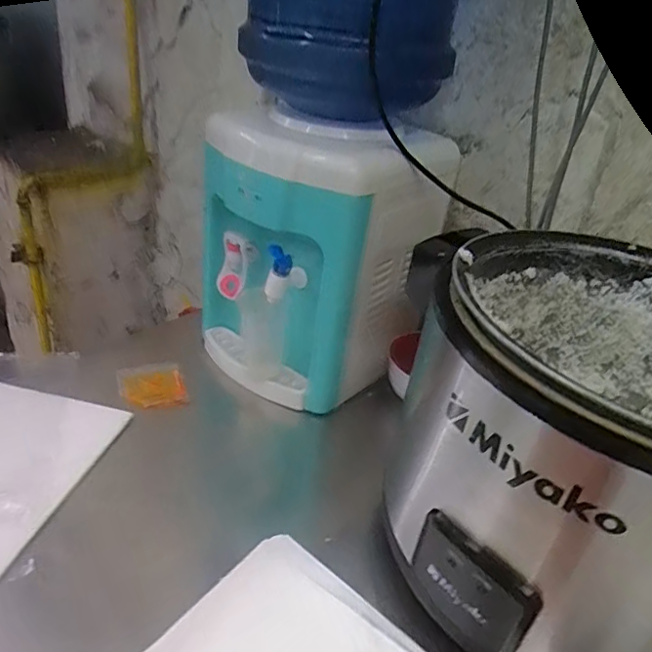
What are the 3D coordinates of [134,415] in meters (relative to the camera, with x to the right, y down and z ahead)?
(-0.255, 0.119, 0.724)

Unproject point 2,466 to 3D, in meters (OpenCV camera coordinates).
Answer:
(-0.369, 0.160, 0.621)

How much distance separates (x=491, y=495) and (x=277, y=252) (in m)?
0.364

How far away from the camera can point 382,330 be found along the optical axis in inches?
31.61

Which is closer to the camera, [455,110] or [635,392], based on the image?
[635,392]

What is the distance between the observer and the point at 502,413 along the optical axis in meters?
0.500

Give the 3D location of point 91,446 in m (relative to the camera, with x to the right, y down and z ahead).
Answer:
(-0.282, 0.145, 0.653)

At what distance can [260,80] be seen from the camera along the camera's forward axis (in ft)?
2.451

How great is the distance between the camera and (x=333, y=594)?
539 millimetres

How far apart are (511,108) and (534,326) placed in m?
0.293

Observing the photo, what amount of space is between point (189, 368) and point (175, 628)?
1.442 ft

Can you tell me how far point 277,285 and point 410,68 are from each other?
1.037 feet

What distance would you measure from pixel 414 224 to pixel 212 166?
0.911 feet

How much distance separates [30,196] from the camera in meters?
1.188

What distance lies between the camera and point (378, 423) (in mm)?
872

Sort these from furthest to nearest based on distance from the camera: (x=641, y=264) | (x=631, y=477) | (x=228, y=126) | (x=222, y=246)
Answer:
(x=222, y=246) → (x=228, y=126) → (x=641, y=264) → (x=631, y=477)

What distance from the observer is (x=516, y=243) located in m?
0.595

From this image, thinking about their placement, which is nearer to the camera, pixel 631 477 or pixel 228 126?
pixel 631 477

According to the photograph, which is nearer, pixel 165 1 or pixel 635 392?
pixel 635 392

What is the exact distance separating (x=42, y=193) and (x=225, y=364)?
0.670 m

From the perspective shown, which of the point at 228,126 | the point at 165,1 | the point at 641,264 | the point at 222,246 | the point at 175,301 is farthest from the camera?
the point at 175,301

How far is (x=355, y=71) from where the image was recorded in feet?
2.120

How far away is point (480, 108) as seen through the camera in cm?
76.7
